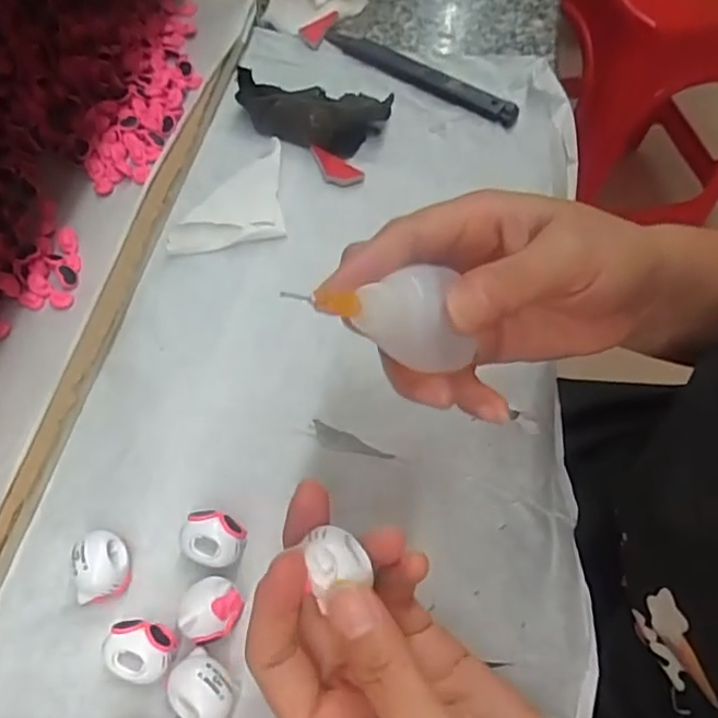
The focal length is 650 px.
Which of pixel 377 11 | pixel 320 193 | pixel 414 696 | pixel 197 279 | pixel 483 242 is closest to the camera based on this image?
pixel 414 696

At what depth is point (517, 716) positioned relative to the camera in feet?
0.666

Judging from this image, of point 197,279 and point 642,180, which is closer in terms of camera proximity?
point 197,279

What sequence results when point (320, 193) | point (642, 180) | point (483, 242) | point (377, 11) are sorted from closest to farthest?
point (483, 242) → point (320, 193) → point (377, 11) → point (642, 180)

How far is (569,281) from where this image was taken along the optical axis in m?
0.216

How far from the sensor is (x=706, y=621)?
228mm

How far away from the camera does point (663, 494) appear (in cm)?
25.7

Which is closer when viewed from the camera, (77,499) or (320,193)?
(77,499)

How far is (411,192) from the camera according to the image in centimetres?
38.5

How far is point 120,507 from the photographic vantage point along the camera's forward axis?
0.892 feet

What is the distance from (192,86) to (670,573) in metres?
0.353

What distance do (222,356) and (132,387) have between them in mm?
45

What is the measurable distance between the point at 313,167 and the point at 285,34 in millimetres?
127

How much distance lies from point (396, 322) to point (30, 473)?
0.576 feet

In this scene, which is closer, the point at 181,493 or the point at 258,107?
the point at 181,493

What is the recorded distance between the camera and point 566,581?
0.276 metres

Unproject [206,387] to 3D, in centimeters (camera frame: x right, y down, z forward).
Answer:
(-7.3, 1.4, 30.6)

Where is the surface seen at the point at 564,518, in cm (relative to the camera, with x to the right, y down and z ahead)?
(9.5, 7.5, 30.4)

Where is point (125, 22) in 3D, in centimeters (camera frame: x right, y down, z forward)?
(-13.7, -19.5, 39.0)

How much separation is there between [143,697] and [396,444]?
0.145 meters

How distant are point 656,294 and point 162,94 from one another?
0.283 metres

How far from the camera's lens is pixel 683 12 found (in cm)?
104.4

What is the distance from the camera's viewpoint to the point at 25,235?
32.6 cm
